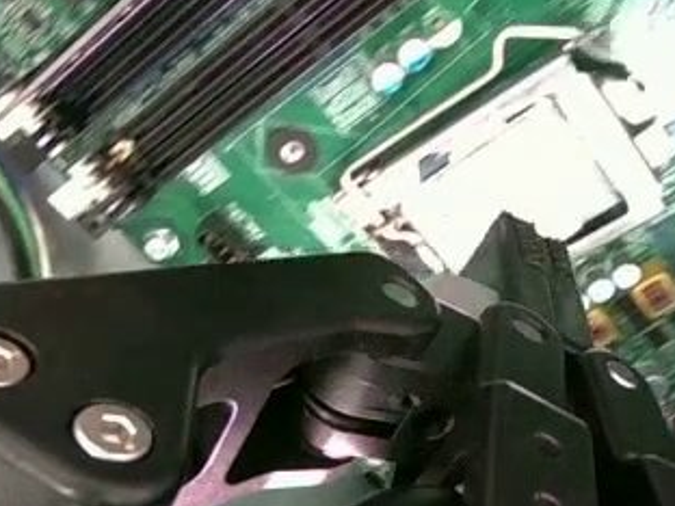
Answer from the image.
**Is it the case that the spot at (533, 200) is closer to the camera than the spot at (265, 321)?**
no

**What's the front-to-back distance from the spot at (392, 312) to the spot at (643, 135), relative to the camera in meters? Use a full sentence.**
The additional distance from the camera to the spot at (643, 135), beyond the spot at (392, 312), is 0.08 m.

**Depth check: which is nearer the camera, the spot at (533, 295) or the spot at (673, 130)? Use a full sentence.**
Weighing the spot at (533, 295) against the spot at (673, 130) for camera distance, the nearer is the spot at (533, 295).

**From the viewpoint of this shot, is the spot at (57, 450) under 0.14 m away?**
yes

**what is distance between the spot at (673, 130) and the spot at (392, 312)
Report lengths in meters. Reply in plain English.**
Straight-line distance, the spot at (673, 130) to the spot at (392, 312): 0.12 m.

